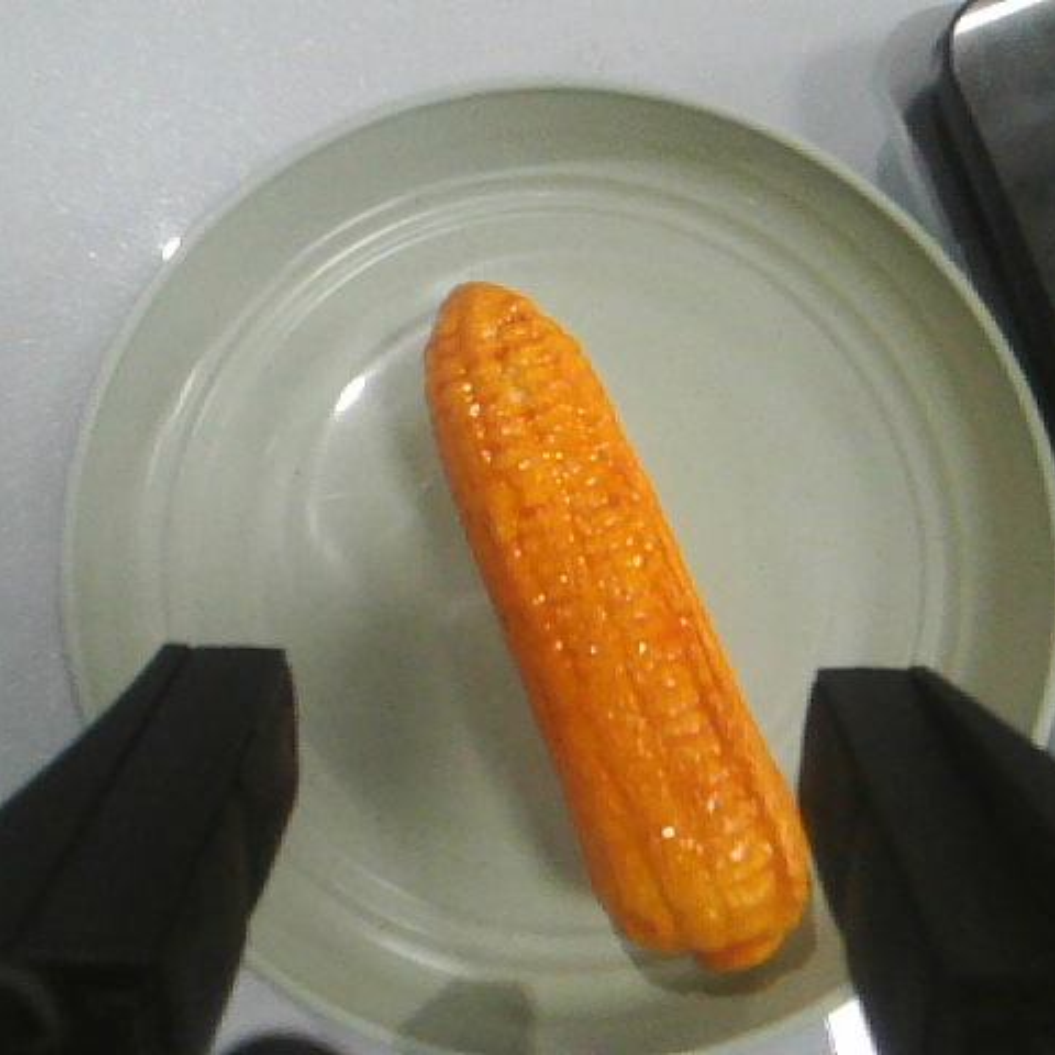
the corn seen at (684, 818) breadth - 0.04 meters.
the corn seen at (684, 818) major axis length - 0.13 meters.
